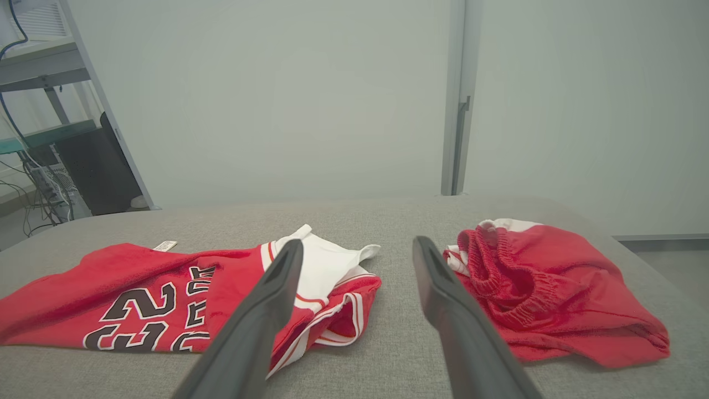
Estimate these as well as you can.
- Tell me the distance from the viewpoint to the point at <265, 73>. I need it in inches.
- 27.6 inches
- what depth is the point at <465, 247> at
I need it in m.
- 0.291 meters
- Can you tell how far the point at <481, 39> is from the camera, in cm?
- 61.8 centimeters
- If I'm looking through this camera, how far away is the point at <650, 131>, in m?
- 0.669 meters
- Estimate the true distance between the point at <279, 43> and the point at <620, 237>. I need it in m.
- 1.131 meters
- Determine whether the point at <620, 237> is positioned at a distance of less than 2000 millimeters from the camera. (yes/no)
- yes
